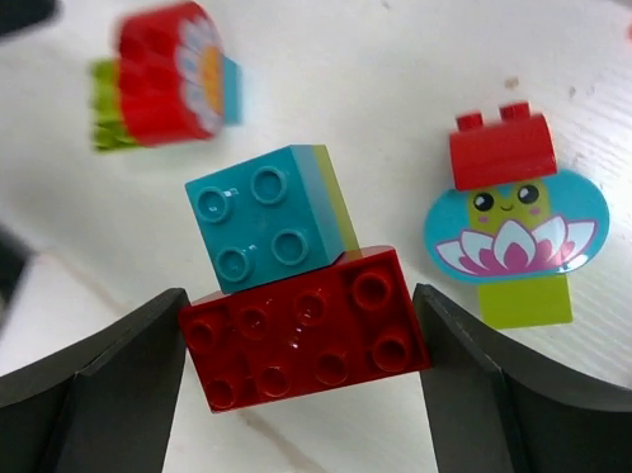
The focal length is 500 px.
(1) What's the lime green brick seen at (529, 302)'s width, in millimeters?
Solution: That'd be about 18 mm.
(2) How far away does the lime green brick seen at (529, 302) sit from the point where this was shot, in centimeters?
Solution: The lime green brick seen at (529, 302) sits about 18.2 cm away.
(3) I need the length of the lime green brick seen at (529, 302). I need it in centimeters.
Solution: Probably 3.0 cm.
